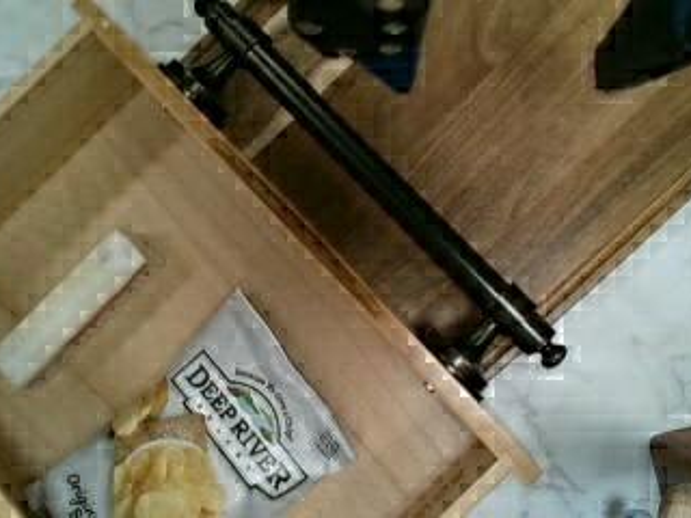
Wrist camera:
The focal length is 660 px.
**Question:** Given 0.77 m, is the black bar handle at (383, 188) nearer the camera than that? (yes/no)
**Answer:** Yes.

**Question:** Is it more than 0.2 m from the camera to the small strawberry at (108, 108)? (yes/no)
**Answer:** Not in the image.

